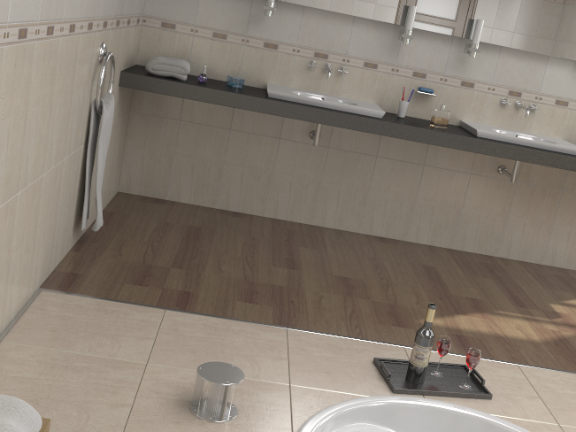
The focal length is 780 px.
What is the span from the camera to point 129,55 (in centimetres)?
434

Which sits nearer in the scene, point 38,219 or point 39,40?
point 39,40

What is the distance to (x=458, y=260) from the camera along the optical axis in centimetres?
474

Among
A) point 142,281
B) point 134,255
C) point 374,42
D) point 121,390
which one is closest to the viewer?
point 121,390

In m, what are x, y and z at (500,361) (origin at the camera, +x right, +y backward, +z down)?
(0.90, -3.31, 0.62)

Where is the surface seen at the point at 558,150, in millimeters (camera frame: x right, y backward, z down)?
(1550, -4416, -377)

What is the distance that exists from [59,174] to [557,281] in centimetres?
301

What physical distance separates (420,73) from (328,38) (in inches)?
23.5

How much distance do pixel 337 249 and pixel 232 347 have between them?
5.33 feet

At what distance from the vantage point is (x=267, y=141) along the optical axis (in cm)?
477

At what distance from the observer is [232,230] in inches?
176

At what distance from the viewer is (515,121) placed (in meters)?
4.77

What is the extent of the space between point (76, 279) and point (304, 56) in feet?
6.64

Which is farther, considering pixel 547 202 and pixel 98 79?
pixel 547 202

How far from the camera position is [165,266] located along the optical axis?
370 centimetres

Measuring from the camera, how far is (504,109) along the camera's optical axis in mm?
4747

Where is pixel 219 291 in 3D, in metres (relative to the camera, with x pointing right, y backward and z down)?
(-0.30, -3.52, 0.34)

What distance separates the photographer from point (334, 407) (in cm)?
263

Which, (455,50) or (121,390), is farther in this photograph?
(455,50)

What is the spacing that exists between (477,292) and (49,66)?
8.27 ft

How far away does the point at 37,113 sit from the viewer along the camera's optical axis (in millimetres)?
2702

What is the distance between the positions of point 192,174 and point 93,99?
1.29 m

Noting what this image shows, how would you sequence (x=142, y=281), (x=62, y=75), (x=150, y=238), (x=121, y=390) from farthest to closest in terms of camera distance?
1. (x=150, y=238)
2. (x=142, y=281)
3. (x=62, y=75)
4. (x=121, y=390)
